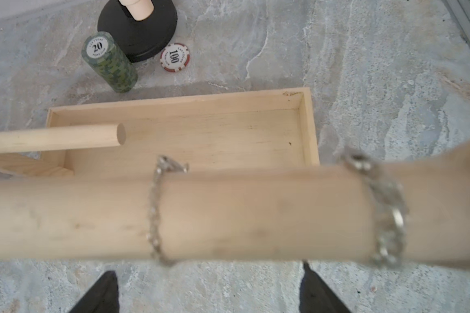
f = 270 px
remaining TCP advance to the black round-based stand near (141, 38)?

~317 mm.

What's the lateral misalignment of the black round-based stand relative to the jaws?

Left by 91 mm.

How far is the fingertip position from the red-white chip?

~305 mm.

